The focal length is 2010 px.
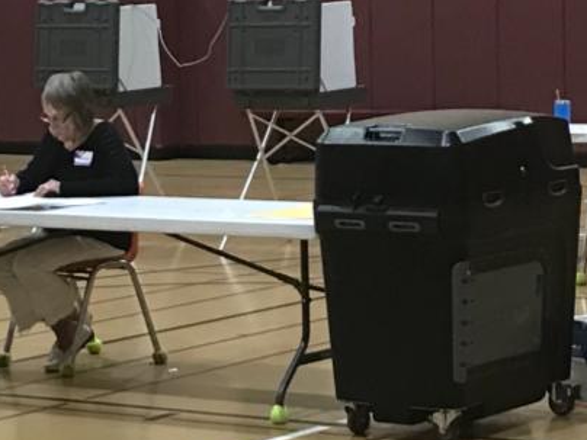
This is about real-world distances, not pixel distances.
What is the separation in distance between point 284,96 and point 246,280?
2119 mm

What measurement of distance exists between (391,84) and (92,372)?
8.20 meters

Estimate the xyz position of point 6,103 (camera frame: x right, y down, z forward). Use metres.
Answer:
(-2.45, -0.99, 17.17)

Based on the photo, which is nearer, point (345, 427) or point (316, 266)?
point (345, 427)

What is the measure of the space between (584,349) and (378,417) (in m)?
0.89

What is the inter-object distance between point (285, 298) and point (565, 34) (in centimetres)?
603

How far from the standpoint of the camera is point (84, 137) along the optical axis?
7769 mm

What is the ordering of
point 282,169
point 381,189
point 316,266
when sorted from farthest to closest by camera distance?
1. point 282,169
2. point 316,266
3. point 381,189

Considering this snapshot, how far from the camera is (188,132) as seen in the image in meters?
16.6

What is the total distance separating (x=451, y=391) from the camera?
20.3ft

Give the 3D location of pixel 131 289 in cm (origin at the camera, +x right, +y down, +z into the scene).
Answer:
(-80, 34, 994)

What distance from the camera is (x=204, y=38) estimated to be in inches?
651

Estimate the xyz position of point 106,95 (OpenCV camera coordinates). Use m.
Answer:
(-1.16, -0.78, 12.48)

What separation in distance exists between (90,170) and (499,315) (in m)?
2.08

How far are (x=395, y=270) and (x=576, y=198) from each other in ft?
2.51

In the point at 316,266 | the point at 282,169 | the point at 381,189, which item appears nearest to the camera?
the point at 381,189

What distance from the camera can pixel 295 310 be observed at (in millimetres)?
9171

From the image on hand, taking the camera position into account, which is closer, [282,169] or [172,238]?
[172,238]

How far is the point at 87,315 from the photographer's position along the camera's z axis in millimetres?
7909

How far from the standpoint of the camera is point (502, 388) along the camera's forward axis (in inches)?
250

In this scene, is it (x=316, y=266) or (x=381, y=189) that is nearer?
(x=381, y=189)

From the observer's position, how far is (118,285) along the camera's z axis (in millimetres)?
10124

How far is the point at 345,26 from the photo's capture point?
496 inches
